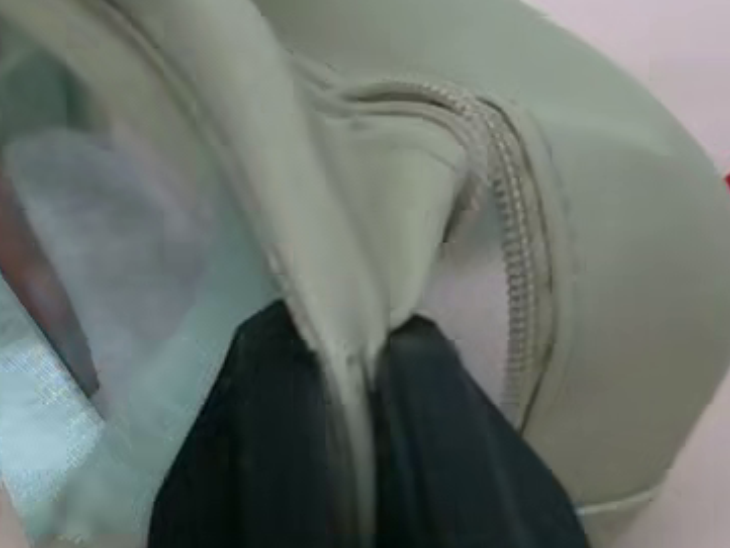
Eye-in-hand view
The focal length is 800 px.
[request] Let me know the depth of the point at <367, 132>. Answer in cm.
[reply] 10.5 cm.
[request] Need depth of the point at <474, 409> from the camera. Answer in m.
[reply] 0.072 m.
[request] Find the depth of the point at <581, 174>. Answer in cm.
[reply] 11.1 cm.
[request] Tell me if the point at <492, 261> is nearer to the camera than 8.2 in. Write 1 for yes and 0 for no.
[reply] 1
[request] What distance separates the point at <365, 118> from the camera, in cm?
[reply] 10.8 cm.
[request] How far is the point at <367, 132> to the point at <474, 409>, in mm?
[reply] 45 mm.
